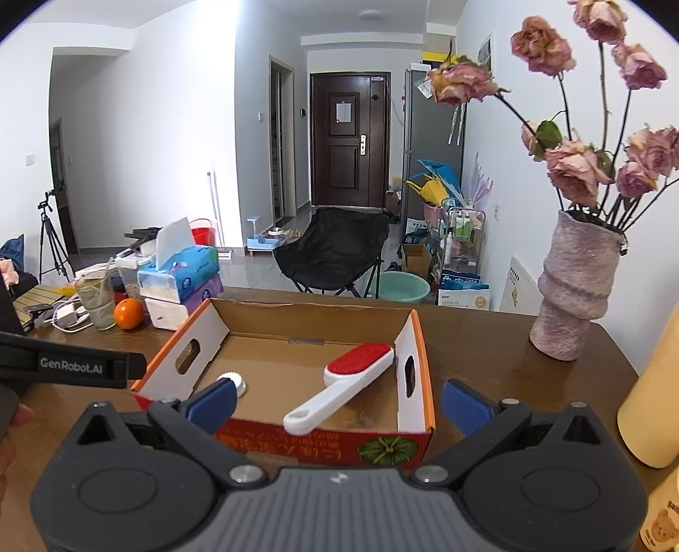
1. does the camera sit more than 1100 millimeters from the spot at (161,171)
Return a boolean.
true
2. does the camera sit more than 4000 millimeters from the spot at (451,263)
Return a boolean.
false
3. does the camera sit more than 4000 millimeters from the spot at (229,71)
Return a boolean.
false
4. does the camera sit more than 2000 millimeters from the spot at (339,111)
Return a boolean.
true
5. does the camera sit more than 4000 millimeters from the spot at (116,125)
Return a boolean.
false
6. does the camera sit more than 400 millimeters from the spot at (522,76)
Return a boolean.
true
